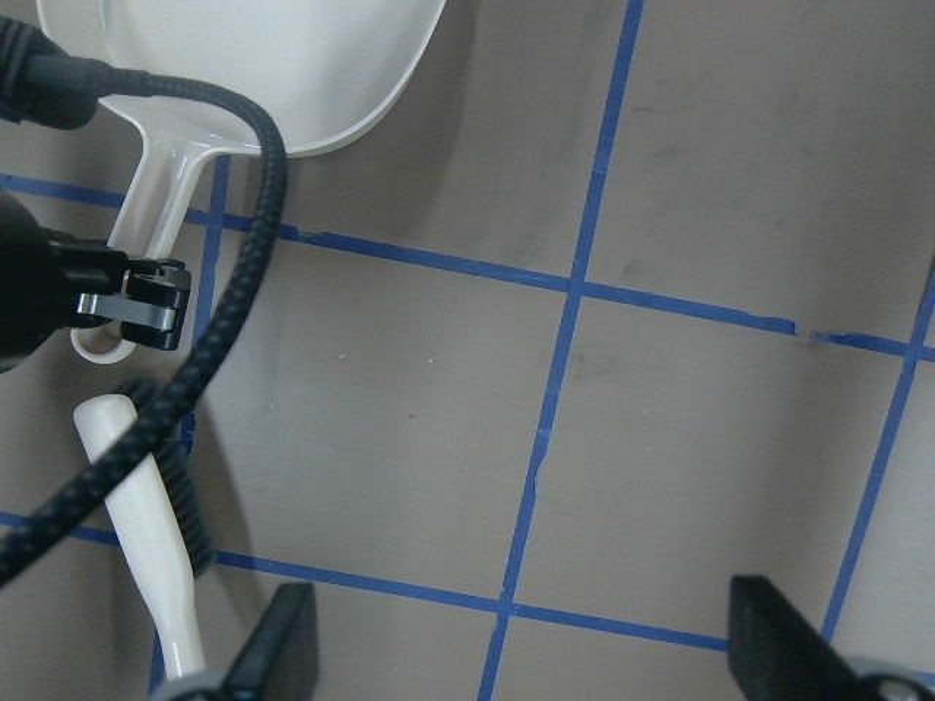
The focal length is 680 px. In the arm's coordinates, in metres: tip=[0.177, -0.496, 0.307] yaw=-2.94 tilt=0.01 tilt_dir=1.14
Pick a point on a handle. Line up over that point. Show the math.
Handle: pixel (170, 167)
Where the gripper would land: (493, 388)
Offset right in the image ≈ -0.181 m
Offset up in the image ≈ 0.141 m
Image right, in the arm's axes = (cos(yaw), sin(yaw)) = (cos(-2.94), sin(-2.94)) = (-0.980, -0.200)
Image up, in the arm's axes = (-sin(yaw), cos(yaw)) = (0.200, -0.980)
Move = offset right × image right + offset up × image up = -0.181 × (-0.980, -0.200) + 0.141 × (0.200, -0.980) = (0.206, -0.102) m
New position = tip + move = (0.177, -0.496) + (0.206, -0.102) = (0.383, -0.598) m
Distance to move = √(0.206² + (-0.102)²) = 0.230 m
Already lined up (within 0.02 m)? 0.230 ≥ 0.02, so no
